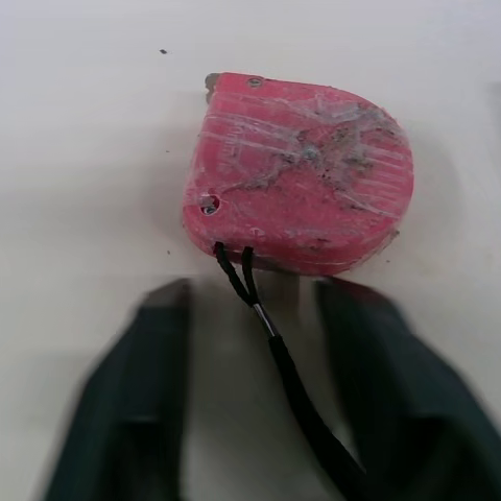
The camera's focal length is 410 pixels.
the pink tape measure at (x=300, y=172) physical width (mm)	54
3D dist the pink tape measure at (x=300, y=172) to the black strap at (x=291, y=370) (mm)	47
